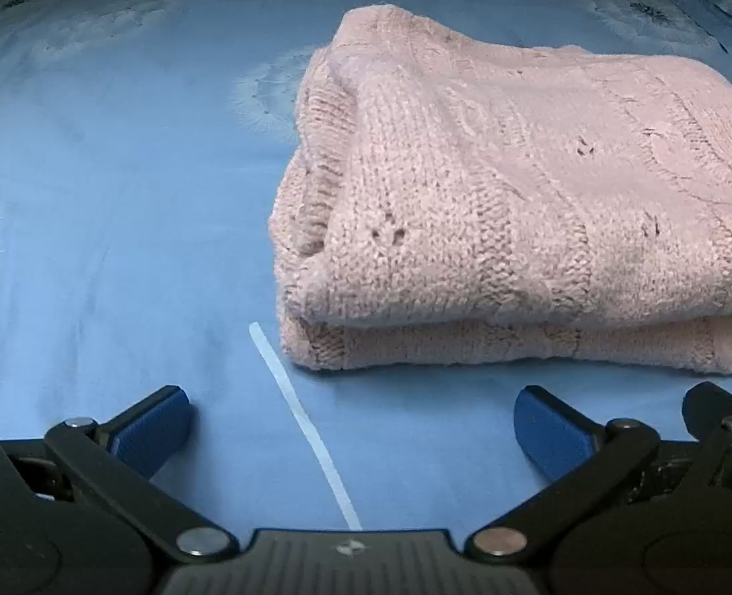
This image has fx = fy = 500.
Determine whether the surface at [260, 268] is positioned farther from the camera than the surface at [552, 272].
Yep
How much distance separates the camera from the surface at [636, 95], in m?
Approx. 0.178 m
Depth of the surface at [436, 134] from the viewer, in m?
Approx. 0.132 m
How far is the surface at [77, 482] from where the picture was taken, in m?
Approx. 0.074 m
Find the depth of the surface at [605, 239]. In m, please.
Approx. 0.119 m
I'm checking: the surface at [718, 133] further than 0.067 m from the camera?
Yep
